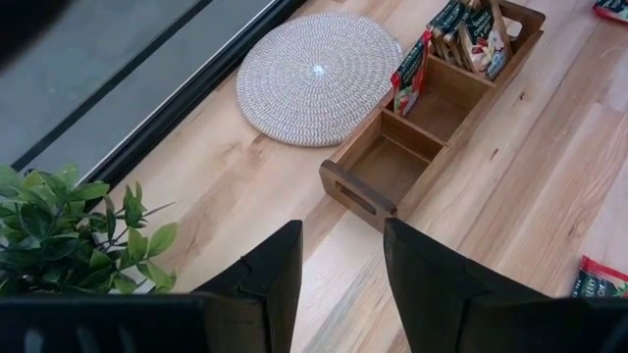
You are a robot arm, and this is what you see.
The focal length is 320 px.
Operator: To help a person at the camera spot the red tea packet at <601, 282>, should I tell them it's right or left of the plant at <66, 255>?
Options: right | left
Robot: right
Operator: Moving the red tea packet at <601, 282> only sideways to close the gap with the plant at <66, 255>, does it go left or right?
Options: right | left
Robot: left
